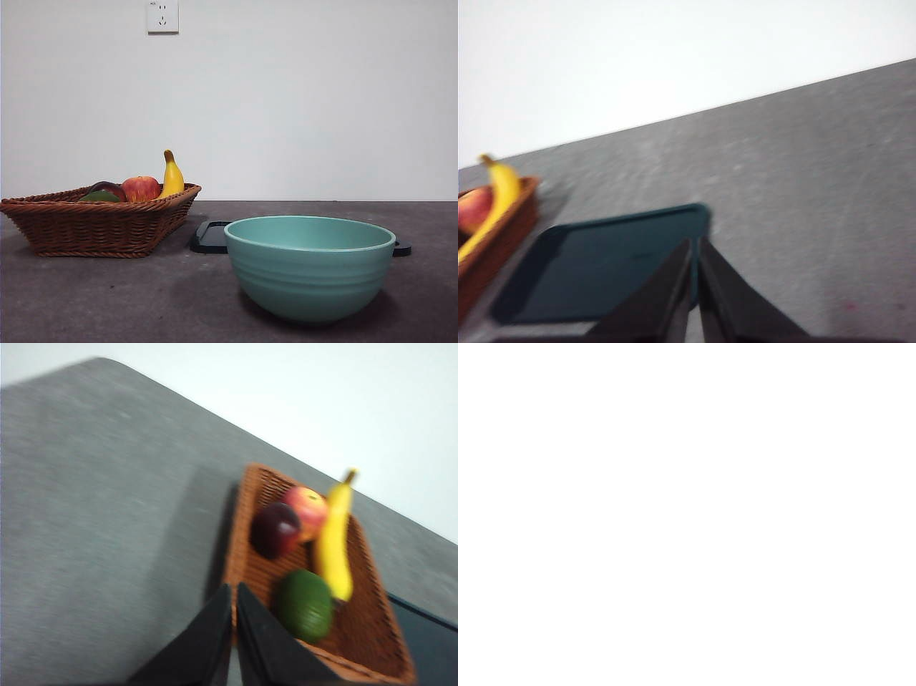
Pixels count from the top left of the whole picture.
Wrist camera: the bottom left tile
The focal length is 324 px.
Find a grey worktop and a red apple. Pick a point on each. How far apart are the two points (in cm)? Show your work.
Grey worktop: at (93, 542), depth ≈ 30.3 cm
Red apple: at (308, 508), depth ≈ 41.2 cm
Offset across the image ≈ 22.7 cm
Depth offset = 41.2 - 30.3 = 10.9 cm
Straight-line distance = √(offset across the image² + depth offset²) = √(22.7² + 10.9²) = 25.2 cm
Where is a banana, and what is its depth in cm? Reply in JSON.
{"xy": [333, 542], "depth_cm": 42.0}
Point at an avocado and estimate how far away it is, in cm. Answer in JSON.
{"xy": [306, 604], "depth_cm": 30.2}
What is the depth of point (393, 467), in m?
0.733
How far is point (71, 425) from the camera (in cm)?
41.7
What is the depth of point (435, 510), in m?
0.791
